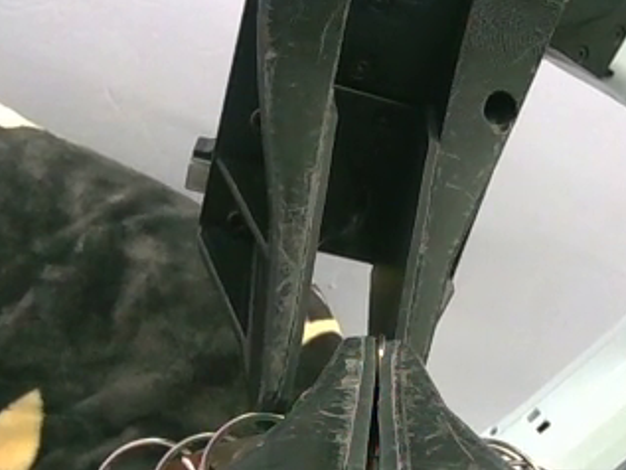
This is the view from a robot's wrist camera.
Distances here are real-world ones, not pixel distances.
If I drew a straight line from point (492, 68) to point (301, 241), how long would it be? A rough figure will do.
roughly 60 millimeters
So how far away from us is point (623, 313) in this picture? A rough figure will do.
roughly 733 millimeters
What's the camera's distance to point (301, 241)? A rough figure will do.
roughly 164 millimeters
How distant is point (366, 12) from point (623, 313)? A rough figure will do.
roughly 633 millimeters
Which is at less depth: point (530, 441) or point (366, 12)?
point (366, 12)
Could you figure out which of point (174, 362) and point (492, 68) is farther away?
point (174, 362)
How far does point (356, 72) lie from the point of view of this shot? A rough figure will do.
roughly 194 millimeters
